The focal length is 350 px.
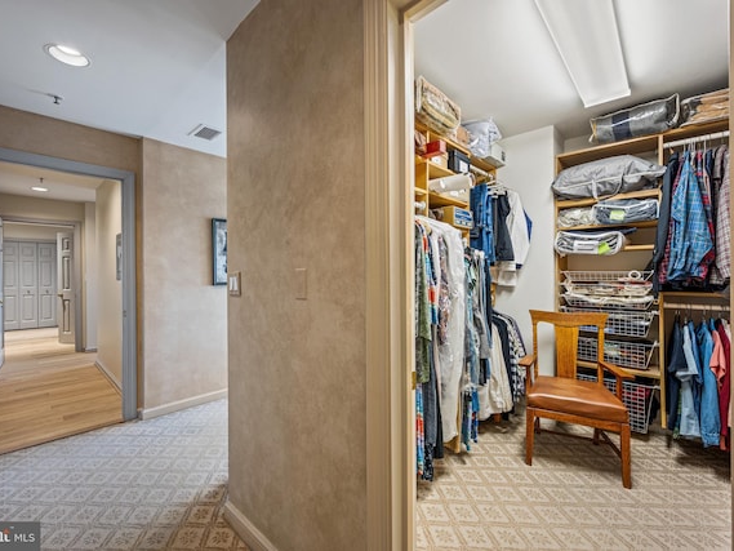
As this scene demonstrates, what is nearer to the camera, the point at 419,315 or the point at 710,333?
the point at 419,315

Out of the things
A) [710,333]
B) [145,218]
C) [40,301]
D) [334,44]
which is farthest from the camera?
[40,301]

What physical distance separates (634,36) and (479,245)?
5.21 feet

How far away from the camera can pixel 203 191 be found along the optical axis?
11.1ft

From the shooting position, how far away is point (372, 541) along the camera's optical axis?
3.41 ft

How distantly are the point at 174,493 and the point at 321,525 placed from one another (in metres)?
1.28

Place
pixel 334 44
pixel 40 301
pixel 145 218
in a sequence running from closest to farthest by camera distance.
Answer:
pixel 334 44 → pixel 145 218 → pixel 40 301

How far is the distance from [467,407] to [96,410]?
329 centimetres

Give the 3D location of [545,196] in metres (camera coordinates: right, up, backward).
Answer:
(1.56, 0.69, -3.09)

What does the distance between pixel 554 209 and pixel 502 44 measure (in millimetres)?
1542

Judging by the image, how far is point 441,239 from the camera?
2044 millimetres

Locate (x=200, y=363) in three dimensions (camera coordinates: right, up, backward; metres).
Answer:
(-1.61, -0.85, -3.37)

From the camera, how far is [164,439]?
8.76ft

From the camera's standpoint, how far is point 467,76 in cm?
234

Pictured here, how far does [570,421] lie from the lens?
2.16m

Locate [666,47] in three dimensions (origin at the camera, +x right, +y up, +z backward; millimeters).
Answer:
(1744, 1332, -2063)

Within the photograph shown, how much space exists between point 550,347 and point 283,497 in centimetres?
255

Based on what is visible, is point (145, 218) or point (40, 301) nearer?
point (145, 218)

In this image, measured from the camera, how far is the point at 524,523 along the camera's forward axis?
5.72ft

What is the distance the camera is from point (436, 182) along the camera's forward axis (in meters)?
2.45

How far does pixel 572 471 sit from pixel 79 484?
2988 millimetres

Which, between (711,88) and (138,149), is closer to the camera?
(711,88)

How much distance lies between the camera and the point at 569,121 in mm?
2985
